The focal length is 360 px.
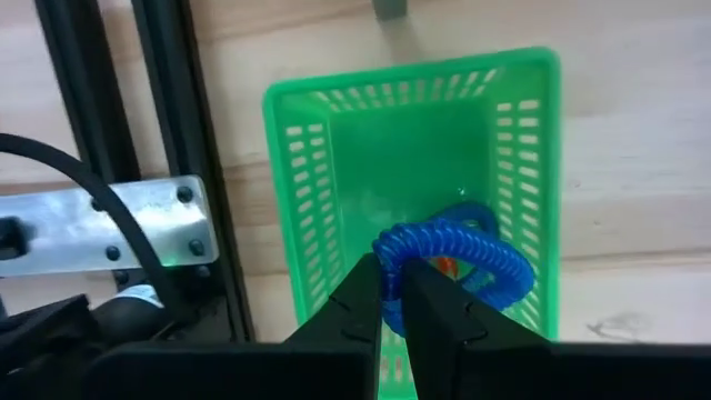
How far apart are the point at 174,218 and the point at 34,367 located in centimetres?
9.9

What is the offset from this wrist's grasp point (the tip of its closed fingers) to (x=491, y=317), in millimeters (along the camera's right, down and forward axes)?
(15, 2, -43)

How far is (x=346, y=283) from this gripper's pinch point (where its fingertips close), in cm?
3.0

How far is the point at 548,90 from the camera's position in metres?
0.128

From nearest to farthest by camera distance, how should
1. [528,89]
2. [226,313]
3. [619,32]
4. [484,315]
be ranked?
1. [484,315]
2. [528,89]
3. [619,32]
4. [226,313]

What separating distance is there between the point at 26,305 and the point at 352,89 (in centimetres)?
28.4

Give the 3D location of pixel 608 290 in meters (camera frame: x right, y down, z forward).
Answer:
(0.137, 0.048, 0.195)

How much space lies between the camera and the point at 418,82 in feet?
0.490

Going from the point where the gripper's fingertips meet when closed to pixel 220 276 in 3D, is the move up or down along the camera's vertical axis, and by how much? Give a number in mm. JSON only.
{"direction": "down", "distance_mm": 22}

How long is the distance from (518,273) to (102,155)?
0.695 ft

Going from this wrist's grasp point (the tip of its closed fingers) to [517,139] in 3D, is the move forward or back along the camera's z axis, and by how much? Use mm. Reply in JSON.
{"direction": "forward", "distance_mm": 50}

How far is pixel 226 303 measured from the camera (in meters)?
0.203

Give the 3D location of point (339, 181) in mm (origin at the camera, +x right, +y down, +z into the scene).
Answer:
(-11, -12, 202)

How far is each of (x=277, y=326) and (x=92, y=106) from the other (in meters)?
0.164

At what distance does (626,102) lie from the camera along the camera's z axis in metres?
0.173

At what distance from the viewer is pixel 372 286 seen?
0.080m

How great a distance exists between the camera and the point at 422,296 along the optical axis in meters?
0.079

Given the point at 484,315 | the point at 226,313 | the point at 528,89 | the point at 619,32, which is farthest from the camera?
the point at 226,313

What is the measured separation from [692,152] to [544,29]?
0.095 metres

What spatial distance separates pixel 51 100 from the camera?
21.2 cm

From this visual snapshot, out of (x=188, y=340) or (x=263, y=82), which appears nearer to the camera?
(x=188, y=340)

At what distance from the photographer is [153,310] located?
6.95 inches

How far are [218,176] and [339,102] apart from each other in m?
0.086

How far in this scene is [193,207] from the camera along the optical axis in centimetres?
19.3

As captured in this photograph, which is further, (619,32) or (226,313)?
(226,313)

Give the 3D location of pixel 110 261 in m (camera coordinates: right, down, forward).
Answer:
(-0.142, 0.034, 0.205)

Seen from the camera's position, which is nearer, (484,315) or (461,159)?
(484,315)
